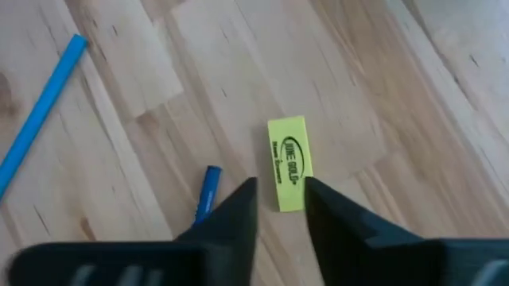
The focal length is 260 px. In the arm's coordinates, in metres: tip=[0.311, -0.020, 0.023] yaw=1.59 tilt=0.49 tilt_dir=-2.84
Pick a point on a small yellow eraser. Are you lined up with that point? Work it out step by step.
Small yellow eraser: pixel (288, 162)
Going straight down, the gripper lands at: (286, 184)
Offset right in the image ≈ 0.001 m
Offset up in the image ≈ 0.012 m
Image right, in the arm's axes = (cos(yaw), sin(yaw)) = (cos(1.59), sin(1.59)) = (-0.019, 1.000)
Image up, in the arm's axes = (-sin(yaw), cos(yaw)) = (-1.000, -0.019)
Move = offset right × image right + offset up × image up = 0.001 × (-0.019, 1.000) + 0.012 × (-1.000, -0.019) = (-0.012, 0.001) m
Goal = tip + move = (0.311, -0.020) + (-0.012, 0.001) = (0.299, -0.019) m
Length of the move = √((-0.012)² + 0.001²) = 0.012 m
Lined up (within 0.02 m)? 0.012 < 0.02, so yes
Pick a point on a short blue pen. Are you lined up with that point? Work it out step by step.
Short blue pen: pixel (208, 187)
Going straight down, the gripper lands at: (286, 184)
Offset right in the image ≈ -0.042 m
Offset up in the image ≈ -0.002 m
Image right, in the arm's axes = (cos(yaw), sin(yaw)) = (cos(1.59), sin(1.59)) = (-0.019, 1.000)
Image up, in the arm's axes = (-sin(yaw), cos(yaw)) = (-1.000, -0.019)
Move = offset right × image right + offset up × image up = -0.042 × (-0.019, 1.000) + (-0.002) × (-1.000, -0.019) = (0.003, -0.042) m
Goal = tip + move = (0.311, -0.020) + (0.003, -0.042) = (0.314, -0.062) m
Length of the move = √(0.003² + (-0.042)²) = 0.042 m
Lined up (within 0.02 m)? 0.042 ≥ 0.02, so no
